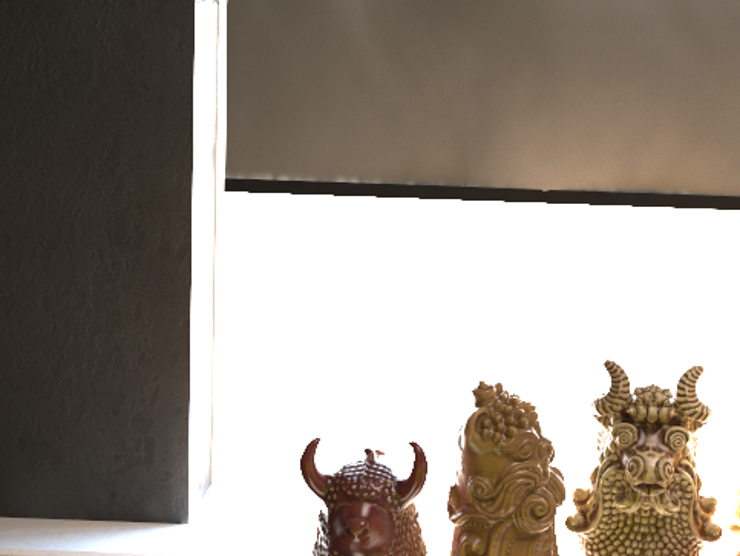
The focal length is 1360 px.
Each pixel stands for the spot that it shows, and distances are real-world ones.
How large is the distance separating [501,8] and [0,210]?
116 cm

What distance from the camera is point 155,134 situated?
115 inches

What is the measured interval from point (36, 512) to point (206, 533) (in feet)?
1.28

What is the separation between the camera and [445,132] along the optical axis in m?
2.88

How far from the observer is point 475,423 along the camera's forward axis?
230 cm

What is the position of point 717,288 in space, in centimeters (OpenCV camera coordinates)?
(82, 3, 316)

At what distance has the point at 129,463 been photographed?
3.04 m

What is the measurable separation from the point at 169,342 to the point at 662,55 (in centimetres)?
122

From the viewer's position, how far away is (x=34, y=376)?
3021 mm

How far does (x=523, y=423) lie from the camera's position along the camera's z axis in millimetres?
2294

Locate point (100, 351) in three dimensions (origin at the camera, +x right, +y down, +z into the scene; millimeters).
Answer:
(-583, 157, 3002)

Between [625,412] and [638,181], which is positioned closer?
[625,412]

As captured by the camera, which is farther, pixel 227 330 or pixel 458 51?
pixel 227 330

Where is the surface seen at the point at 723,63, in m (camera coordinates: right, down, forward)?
(0.74, -0.45, 2.79)

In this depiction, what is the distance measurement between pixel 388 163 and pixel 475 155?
0.61 feet

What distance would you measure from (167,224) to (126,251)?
0.11 metres

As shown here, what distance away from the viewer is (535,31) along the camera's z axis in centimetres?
278

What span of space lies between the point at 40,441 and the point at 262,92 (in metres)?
0.91

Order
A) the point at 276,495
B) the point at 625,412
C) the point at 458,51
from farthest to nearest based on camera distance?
the point at 276,495 → the point at 458,51 → the point at 625,412

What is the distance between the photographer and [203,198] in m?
3.04

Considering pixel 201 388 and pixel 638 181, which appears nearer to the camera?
pixel 638 181

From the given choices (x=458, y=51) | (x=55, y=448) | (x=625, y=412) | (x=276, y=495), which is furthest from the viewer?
(x=276, y=495)

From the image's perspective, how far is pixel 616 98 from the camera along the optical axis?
2815 millimetres
